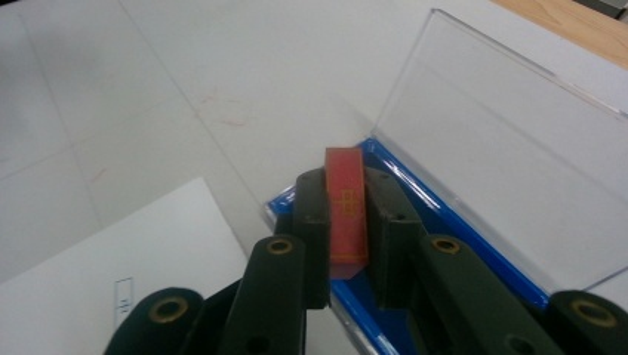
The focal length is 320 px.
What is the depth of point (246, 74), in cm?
27.7
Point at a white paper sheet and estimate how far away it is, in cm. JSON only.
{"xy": [171, 247], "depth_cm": 19.6}
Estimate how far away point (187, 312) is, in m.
0.06
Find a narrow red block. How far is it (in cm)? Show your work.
Pixel: (342, 159)
Edge pixels: (343, 147), (349, 278)
Size in pixels = sqrt((349 - 343)**2 + (278 - 147)**2) = 131 px
True size ~ 4.0 cm
Distance = focal length * true size / size in pixels = 320 * 4.0 / 131 = 9.8 cm
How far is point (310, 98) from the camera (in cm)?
25.8
